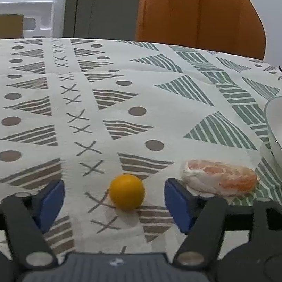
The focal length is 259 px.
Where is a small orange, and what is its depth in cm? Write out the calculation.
Location: (127, 191)
Endpoints: (110, 184), (143, 200)
Apparent span = √((143 - 110)² + (200 - 184)²) = 37 px
Actual span ≈ 2.5 cm
Distance from the camera = focal length · actual span / apparent span = 259 · 2.5 / 37 = 17.5 cm
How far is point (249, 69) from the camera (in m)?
0.445
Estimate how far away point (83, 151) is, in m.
0.205
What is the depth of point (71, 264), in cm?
5.7
